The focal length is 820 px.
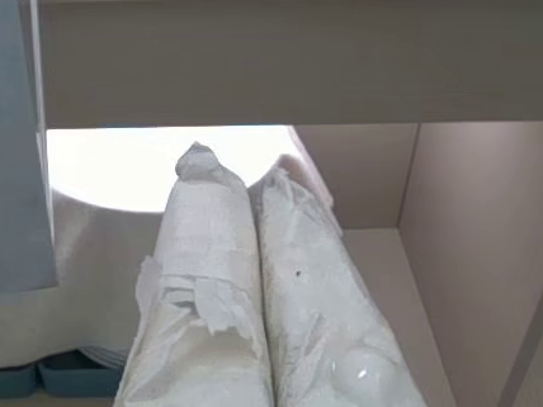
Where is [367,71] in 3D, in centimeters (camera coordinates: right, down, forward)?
(5.8, -8.2, 53.5)

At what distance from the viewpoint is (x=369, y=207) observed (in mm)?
1093

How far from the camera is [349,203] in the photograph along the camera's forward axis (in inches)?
42.88

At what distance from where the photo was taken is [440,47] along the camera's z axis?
53.0cm

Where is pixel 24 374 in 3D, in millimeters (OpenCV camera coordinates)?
(-254, 176, 819)

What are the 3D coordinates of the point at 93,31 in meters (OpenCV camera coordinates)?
(-0.107, -0.102, 0.489)

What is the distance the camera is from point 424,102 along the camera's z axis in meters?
0.557

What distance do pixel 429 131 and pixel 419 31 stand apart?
0.464 metres

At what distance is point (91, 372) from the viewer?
82.1 centimetres

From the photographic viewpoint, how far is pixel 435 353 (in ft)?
3.070

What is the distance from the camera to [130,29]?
49.1 cm

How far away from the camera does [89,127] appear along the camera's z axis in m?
0.532

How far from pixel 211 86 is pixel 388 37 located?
0.112 metres

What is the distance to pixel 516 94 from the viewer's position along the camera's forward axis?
0.563 meters
